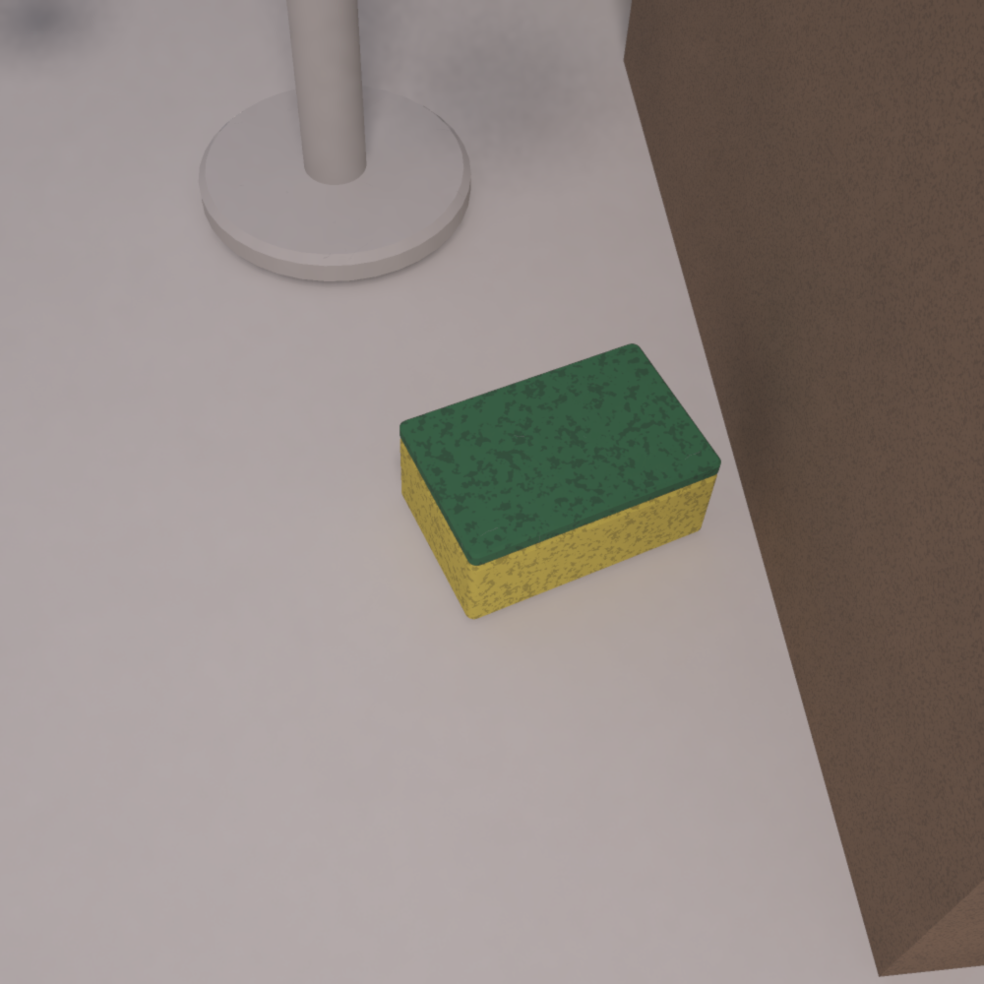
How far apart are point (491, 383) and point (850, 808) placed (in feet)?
0.63

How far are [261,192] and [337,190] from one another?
29 millimetres

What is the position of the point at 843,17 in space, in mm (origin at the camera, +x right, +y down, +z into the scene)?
(88, -119, 313)

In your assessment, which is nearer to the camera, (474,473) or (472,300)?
(474,473)

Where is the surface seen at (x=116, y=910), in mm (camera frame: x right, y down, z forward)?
(-101, 112, 335)

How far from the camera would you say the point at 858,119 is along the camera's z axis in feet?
1.01

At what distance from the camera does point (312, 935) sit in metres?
0.33

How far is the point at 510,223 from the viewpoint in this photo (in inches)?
19.59

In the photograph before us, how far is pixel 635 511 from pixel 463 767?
0.09 meters

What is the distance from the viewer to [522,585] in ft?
1.27

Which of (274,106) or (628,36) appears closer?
(274,106)

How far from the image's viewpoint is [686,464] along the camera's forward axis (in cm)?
38.2

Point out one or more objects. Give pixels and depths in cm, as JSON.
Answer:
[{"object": "sponge", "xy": [555, 477], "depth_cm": 37.8}]

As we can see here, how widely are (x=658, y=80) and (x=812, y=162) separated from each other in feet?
0.59

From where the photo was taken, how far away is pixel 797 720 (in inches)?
14.78

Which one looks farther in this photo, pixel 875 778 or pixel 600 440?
pixel 600 440

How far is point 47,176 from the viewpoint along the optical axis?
0.50m

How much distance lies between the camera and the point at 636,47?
21.13 inches
